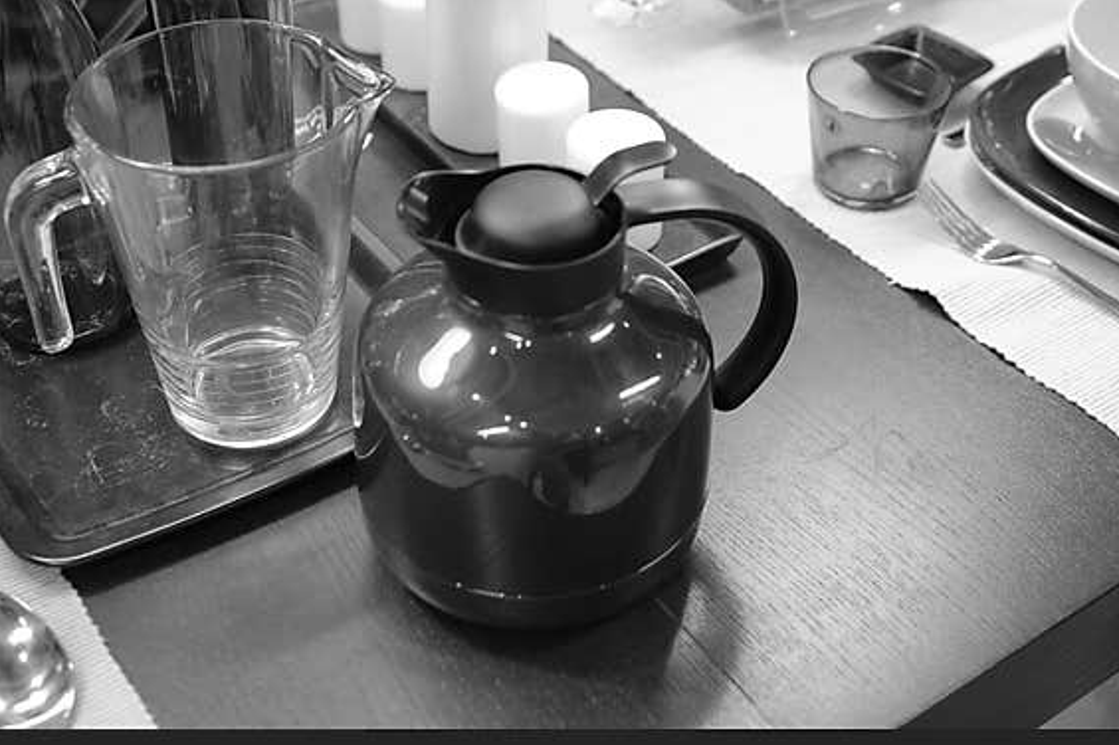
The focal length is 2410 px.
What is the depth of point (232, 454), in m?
1.102
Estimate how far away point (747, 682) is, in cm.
101.1
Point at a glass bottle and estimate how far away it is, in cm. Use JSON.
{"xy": [14, 70], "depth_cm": 113.9}
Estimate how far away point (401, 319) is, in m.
1.014
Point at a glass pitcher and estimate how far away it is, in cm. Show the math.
Position in the image: (212, 214)
Edges: (197, 24), (236, 444)
Size in the image = √((236 - 197)² + (444 - 24)²) = 422 px
Actual size ≈ 19.3 cm
Depth = focal length · actual size / size in the image = 2410 · 19.3 / 422 = 110.2 cm
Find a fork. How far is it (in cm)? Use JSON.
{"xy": [1108, 302], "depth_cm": 120.9}
